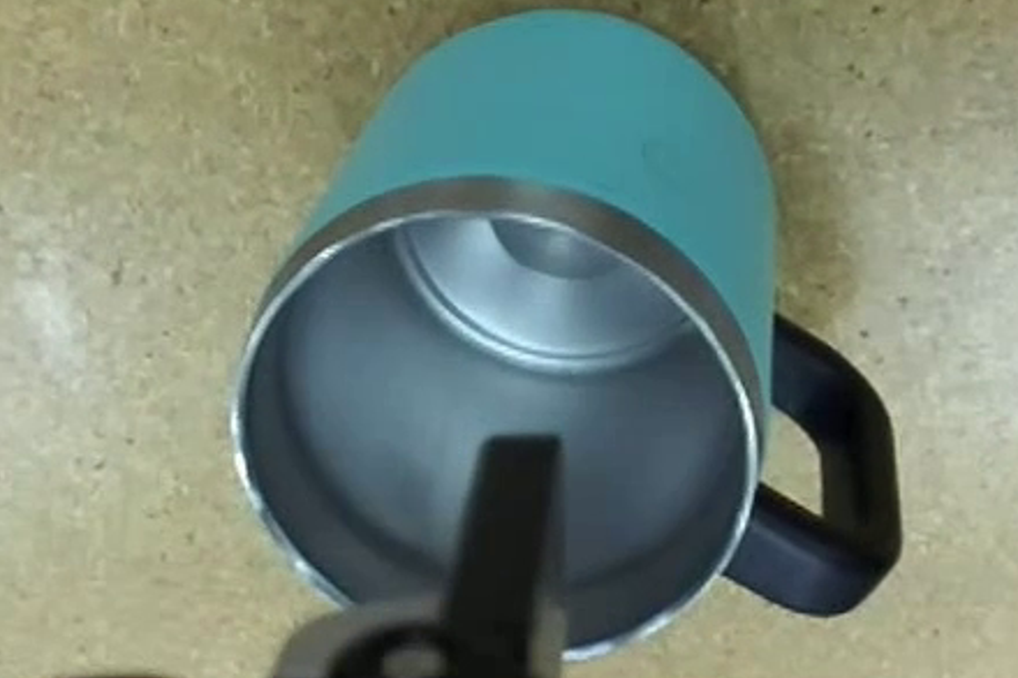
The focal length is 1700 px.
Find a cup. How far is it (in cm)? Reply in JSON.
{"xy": [526, 278], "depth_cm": 37.8}
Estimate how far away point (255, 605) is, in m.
0.457
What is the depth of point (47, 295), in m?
0.419
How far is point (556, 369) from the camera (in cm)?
38.7
